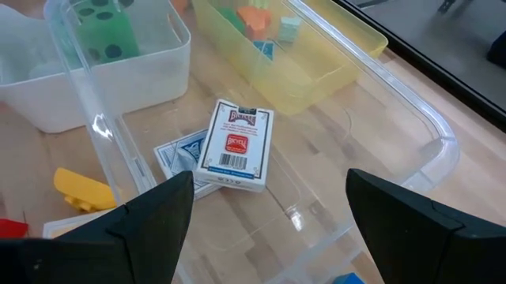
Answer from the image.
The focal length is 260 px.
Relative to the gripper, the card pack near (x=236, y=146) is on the left.
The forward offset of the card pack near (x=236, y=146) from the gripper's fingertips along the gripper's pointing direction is 146 mm.
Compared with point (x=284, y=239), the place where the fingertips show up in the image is higher.
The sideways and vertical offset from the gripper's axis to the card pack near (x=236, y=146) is 27 mm left and 41 mm down.
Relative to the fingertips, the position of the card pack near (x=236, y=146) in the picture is higher.
